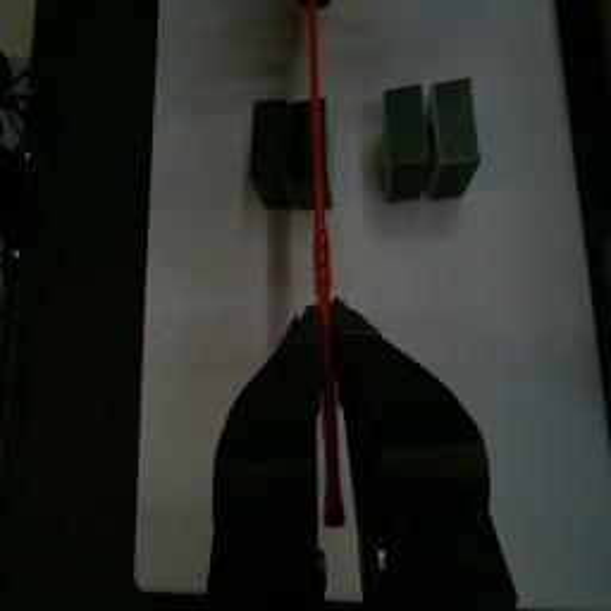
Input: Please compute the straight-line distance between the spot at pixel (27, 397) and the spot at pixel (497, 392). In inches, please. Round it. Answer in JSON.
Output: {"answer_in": 12}
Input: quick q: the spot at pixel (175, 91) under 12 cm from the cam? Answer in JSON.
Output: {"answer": false}
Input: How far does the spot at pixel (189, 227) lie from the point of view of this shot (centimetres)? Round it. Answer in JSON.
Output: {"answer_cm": 27}
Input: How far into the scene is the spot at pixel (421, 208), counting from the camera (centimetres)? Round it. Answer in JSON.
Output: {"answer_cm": 25}
